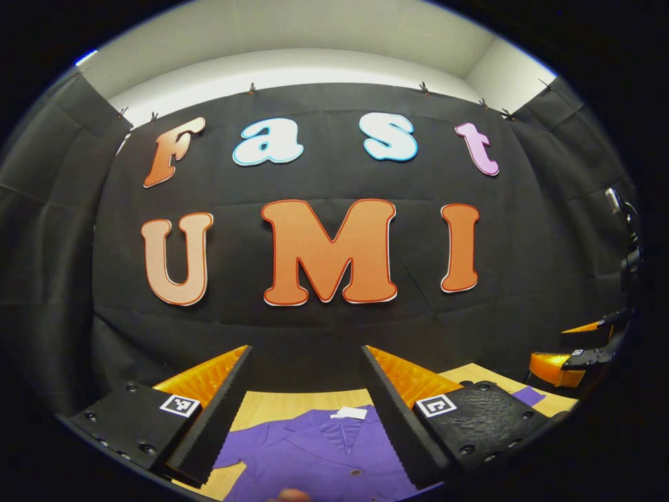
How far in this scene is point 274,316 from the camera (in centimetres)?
60.4

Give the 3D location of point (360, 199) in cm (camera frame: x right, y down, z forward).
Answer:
(8.0, -17.2, 64.6)

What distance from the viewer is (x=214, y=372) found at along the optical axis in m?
0.094

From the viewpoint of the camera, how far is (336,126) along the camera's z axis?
0.679 meters

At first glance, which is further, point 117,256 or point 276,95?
point 276,95

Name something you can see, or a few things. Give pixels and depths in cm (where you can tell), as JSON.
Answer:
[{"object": "purple garment", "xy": [315, 454]}, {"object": "white tag", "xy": [348, 412], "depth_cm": 49.8}, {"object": "button", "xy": [355, 472]}, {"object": "wooden table", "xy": [281, 402], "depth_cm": 56.6}]

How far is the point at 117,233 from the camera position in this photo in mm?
572

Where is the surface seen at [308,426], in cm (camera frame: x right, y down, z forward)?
(-5.1, 54.6, 43.0)

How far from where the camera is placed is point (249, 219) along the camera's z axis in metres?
0.618

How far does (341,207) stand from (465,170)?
53.4 cm

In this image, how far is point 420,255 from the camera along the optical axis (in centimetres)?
64.9

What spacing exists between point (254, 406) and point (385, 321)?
53.5 cm

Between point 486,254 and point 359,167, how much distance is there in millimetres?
567

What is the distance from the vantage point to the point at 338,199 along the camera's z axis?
0.643 meters

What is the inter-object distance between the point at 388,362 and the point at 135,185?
1037mm

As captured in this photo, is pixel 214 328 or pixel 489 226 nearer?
pixel 214 328

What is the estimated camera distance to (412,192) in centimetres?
66.3
